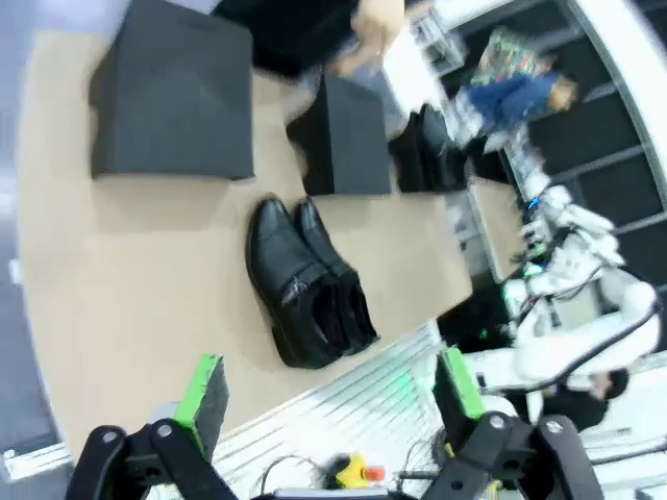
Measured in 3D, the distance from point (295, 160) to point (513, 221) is 251.6 cm.
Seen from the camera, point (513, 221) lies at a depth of 272.5 cm.
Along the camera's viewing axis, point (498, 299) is 201.9 cm out.
